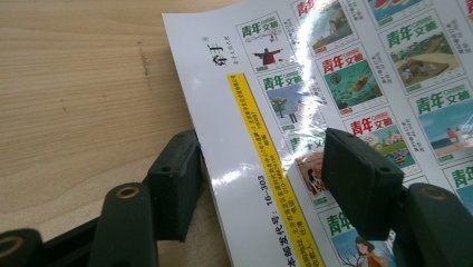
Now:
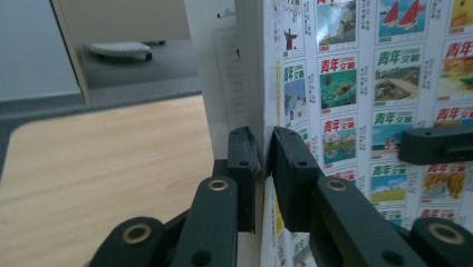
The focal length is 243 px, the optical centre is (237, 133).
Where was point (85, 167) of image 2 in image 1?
out of view
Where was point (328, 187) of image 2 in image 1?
on the gripper
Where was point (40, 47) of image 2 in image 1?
out of view
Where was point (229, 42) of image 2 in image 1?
out of view
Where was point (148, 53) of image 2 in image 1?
out of view
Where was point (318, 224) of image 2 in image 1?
on the gripper
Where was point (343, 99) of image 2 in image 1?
moved
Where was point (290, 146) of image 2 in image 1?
on the gripper
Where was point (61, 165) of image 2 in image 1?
out of view
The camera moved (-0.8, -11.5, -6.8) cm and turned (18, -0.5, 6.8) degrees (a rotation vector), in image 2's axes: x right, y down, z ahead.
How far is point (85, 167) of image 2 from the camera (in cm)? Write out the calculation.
Same point in image 1: out of view, so can't triangulate
Depth by eye: about 29.4 cm
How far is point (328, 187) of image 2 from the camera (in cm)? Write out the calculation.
Same point in image 1: it moves with the camera, so can't triangulate
Depth by eye: about 6.7 cm
